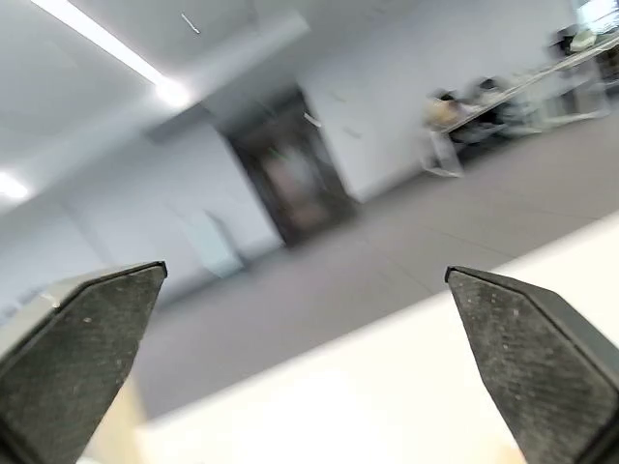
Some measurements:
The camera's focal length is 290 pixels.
the surface at <77, 301> z distance from camera (millimeters) = 62
the surface at <459, 440> camera range (millimeters) = 273
more distant of the surface at <139, 320> / the surface at <70, 400> = surface at <139, 320>
measured depth of the surface at <500, 352> (millimeters) = 74
